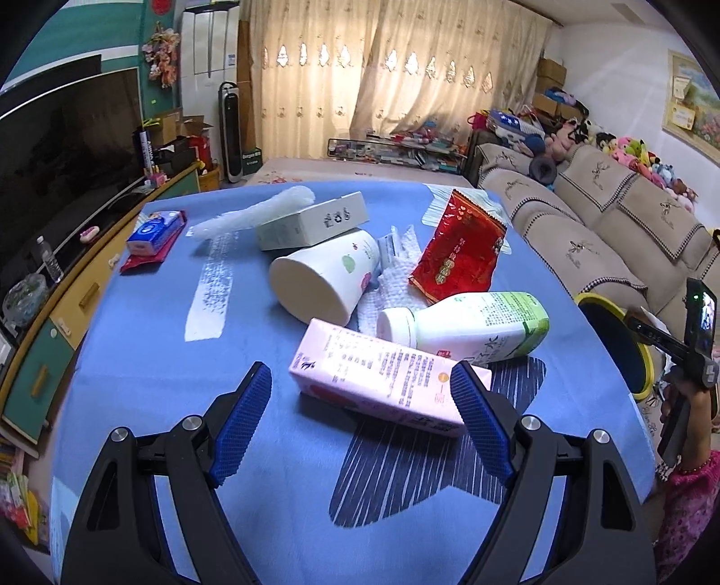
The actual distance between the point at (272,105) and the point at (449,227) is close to 2814mm.
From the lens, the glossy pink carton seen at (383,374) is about 155mm away.
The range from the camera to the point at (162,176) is 1346mm.
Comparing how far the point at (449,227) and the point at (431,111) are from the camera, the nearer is the point at (449,227).
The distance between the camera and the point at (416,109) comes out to 2230mm.
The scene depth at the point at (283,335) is 226mm.
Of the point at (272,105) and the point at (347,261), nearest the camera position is the point at (347,261).
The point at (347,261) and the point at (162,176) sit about 1854mm from each other.
